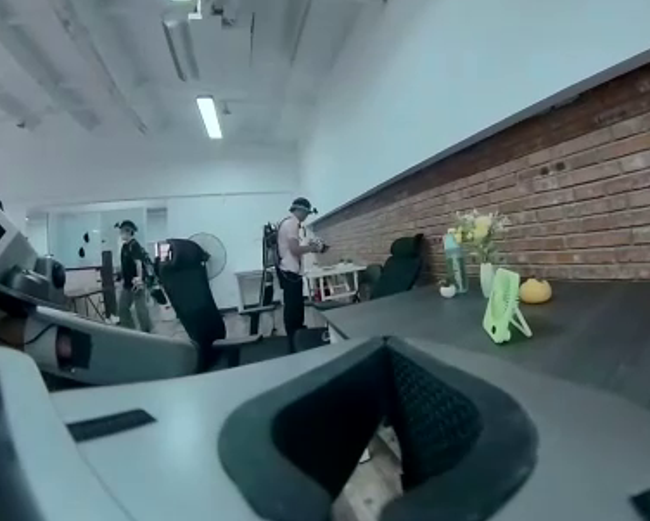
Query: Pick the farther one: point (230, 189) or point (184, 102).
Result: Point (230, 189) is deeper.
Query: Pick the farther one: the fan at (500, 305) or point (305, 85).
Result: Point (305, 85) is deeper.
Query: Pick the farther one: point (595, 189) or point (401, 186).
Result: Point (401, 186) is deeper.
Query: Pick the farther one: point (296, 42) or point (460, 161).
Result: Point (296, 42) is deeper.
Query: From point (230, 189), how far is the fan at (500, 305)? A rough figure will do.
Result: Somewhere around 5.2 m.
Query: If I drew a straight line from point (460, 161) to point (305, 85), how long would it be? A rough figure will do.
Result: ~2.9 m
